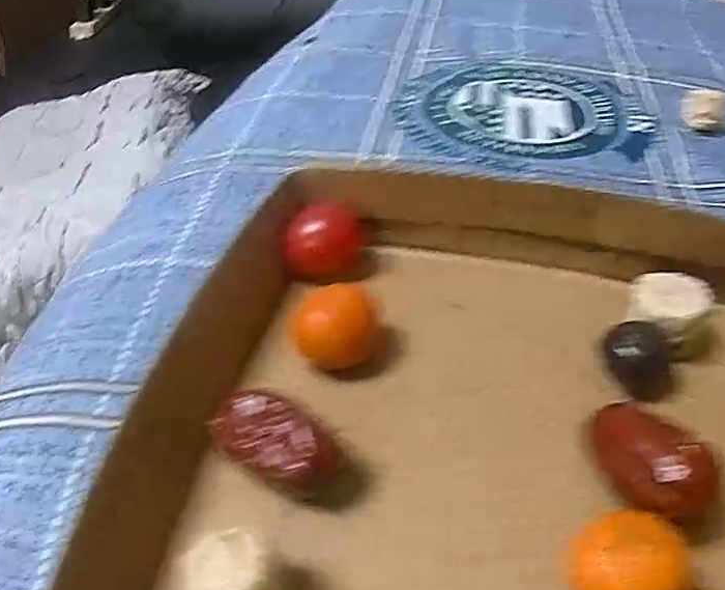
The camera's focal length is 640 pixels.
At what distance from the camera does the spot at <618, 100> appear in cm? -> Around 36.7 cm.
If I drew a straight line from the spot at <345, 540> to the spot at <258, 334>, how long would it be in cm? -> Around 9.2 cm.
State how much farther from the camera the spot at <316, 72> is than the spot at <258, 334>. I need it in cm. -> Around 16.8 cm.
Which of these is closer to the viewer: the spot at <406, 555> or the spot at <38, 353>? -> The spot at <406, 555>.
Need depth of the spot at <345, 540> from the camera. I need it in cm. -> Around 17.5 cm.
